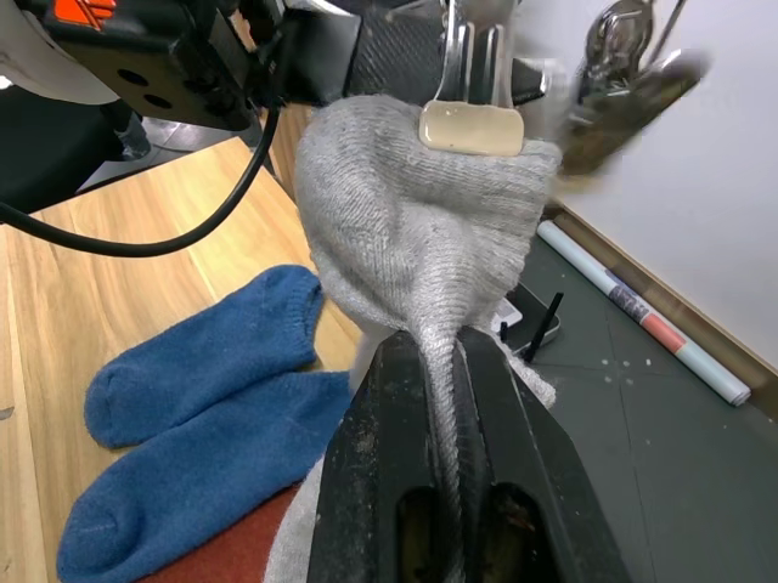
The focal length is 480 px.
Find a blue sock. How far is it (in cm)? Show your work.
Pixel: (255, 337)
Edge pixels: (85, 411), (322, 301)
Size in pixels = √((322 − 85)² + (411 − 301)²) = 261 px
Physical size ≈ 16.7 cm
Depth = focal length × physical size ÷ size in pixels = 480 × 16.7 ÷ 261 = 30.7 cm
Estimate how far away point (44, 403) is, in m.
0.321
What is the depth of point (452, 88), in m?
0.114
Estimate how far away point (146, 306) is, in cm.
36.2
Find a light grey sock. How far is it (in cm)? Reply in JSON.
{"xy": [419, 231], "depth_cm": 10.3}
